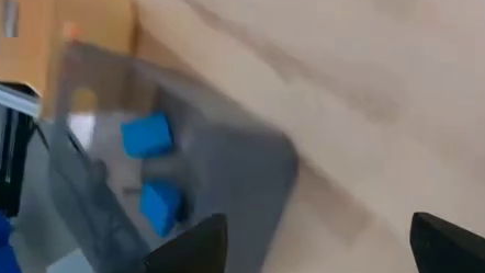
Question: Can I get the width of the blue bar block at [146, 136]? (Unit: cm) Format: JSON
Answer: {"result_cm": 4.1}

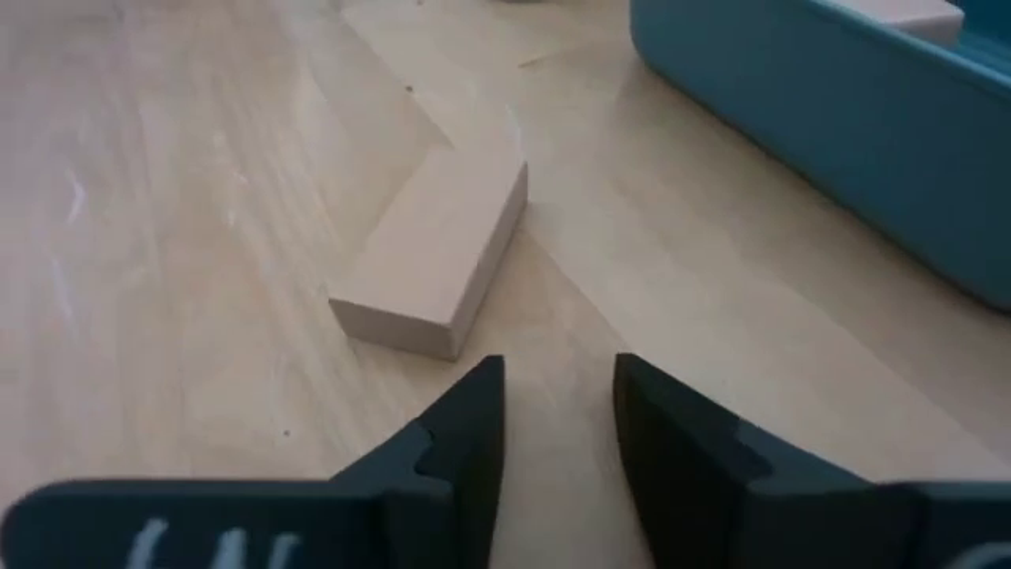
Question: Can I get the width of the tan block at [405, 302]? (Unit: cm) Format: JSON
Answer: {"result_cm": 3.1}

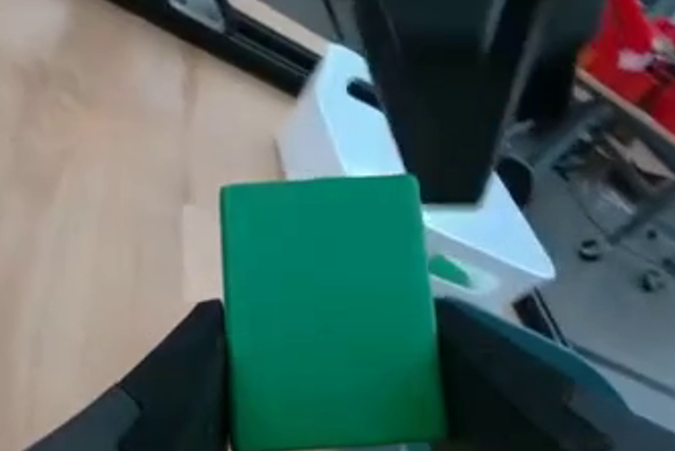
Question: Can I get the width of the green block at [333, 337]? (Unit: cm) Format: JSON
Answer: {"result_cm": 2.8}

